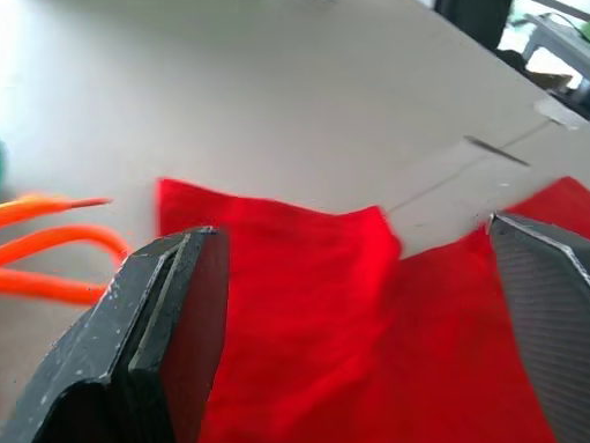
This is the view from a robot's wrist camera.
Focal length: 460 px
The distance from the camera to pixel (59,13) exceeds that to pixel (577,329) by 8 inches.
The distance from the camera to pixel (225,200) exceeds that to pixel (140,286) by 6 inches.
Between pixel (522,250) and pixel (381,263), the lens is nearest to pixel (522,250).
